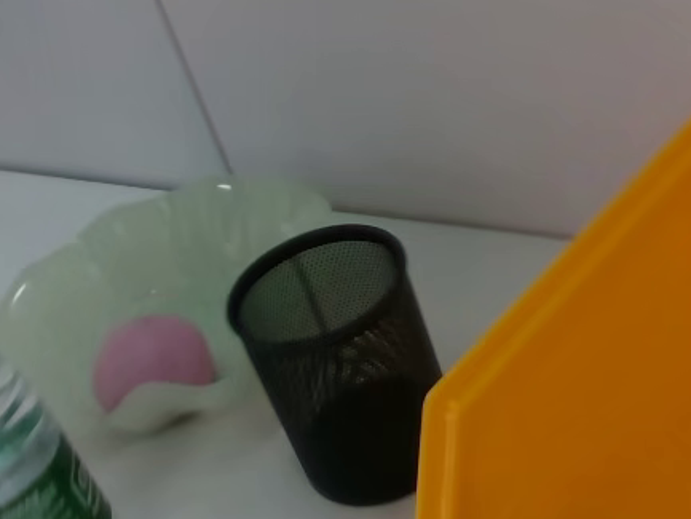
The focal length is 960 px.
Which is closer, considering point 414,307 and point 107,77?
point 414,307

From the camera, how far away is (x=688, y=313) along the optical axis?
42.0 centimetres

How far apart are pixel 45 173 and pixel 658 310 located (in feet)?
2.110

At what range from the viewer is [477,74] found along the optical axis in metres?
0.533

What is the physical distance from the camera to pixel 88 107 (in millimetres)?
779

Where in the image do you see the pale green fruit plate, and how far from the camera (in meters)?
(61, 286), 0.620 meters

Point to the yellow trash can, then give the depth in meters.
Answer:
[586, 412], 0.371 meters

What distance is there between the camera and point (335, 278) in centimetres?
46.0

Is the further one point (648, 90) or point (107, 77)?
point (107, 77)

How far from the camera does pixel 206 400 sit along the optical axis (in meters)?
0.499

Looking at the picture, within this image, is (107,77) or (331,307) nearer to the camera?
(331,307)

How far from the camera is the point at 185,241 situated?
649 mm

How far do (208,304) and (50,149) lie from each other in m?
0.318

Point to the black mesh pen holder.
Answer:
[335, 366]

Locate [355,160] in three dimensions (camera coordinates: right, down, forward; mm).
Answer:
(6, -65, 636)

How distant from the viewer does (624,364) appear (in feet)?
1.268

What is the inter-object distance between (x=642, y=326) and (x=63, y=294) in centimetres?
37.6

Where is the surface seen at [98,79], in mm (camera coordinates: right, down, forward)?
(-190, -139, 747)

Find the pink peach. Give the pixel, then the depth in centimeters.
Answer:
[153,361], 51.4 centimeters

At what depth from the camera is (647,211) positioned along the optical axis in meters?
0.375

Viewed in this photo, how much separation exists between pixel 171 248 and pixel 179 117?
11.9 cm
